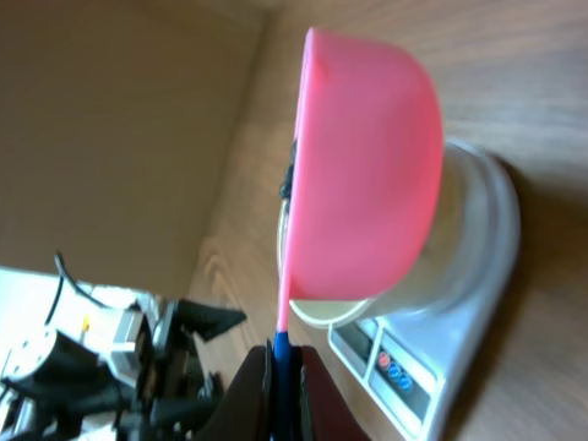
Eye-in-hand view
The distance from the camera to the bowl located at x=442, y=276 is 0.261 metres.
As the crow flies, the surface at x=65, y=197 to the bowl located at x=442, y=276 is 0.917 metres.
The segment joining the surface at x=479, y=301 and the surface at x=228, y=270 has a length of 0.603 metres.
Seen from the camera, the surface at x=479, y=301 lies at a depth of 0.261 metres.
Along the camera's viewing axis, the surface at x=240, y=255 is 0.762 metres out.
